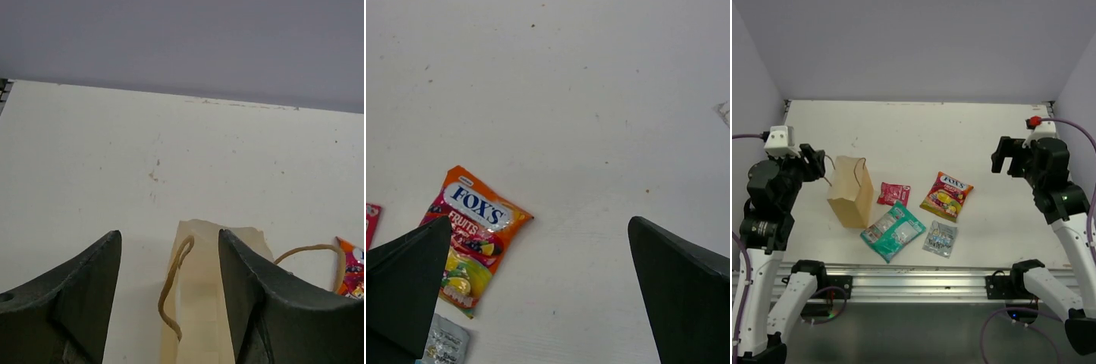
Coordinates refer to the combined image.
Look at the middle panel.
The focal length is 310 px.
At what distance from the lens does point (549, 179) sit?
430 mm

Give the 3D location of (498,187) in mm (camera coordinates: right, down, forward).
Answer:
(-70, 8, 435)

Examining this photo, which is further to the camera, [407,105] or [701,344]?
[407,105]

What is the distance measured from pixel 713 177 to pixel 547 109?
0.801 ft

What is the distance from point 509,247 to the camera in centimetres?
41.1

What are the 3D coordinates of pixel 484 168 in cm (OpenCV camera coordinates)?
(-9.2, -1.9, 44.6)

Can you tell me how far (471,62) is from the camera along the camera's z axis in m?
0.497

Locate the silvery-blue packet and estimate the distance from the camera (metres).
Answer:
(446,347), 0.381 metres

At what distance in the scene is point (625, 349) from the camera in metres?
0.364

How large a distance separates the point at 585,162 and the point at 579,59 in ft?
0.546

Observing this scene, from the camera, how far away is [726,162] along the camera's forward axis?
40.8cm

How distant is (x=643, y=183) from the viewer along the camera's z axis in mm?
414

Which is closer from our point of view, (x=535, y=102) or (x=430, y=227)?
(x=430, y=227)

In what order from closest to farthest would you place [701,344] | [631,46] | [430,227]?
[701,344] < [430,227] < [631,46]

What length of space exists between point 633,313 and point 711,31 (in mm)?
415

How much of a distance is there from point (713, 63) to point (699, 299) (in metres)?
0.459

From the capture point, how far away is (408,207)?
1.455 feet

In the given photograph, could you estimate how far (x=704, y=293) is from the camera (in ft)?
0.267

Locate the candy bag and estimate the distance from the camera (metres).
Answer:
(476, 236), 0.385 metres
